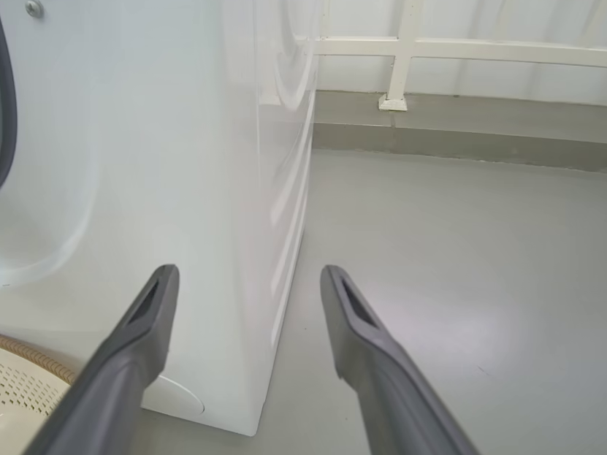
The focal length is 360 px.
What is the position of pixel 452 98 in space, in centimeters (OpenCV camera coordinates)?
(38.7, -34.2, 101.1)

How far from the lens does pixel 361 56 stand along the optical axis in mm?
874

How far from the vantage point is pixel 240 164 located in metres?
0.17

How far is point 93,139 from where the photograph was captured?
0.18 metres

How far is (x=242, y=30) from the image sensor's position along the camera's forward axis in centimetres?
14.5

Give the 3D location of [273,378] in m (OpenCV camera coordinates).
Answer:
(-0.041, 0.200, 0.475)

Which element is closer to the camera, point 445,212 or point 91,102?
point 91,102

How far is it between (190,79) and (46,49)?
0.09 m

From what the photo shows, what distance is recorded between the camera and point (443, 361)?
1.709 ft

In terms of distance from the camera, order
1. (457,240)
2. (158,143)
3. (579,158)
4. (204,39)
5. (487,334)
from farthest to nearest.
(579,158)
(457,240)
(487,334)
(158,143)
(204,39)

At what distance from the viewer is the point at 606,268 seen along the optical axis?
2.222 ft

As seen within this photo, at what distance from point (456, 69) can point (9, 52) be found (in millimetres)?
1058

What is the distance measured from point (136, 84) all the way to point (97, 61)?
0.77 inches

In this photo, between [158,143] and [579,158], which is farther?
[579,158]

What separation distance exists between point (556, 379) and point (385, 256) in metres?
0.28

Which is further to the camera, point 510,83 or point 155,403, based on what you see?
point 510,83

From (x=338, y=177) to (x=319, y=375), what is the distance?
465 millimetres

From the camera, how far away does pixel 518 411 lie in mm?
477

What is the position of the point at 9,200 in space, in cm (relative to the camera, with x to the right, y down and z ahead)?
(-21.5, -1.9, 22.6)

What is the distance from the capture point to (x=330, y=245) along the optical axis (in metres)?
0.67

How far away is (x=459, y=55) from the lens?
855mm

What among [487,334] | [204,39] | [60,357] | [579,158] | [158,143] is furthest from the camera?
[579,158]

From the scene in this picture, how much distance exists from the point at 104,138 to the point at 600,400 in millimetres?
623
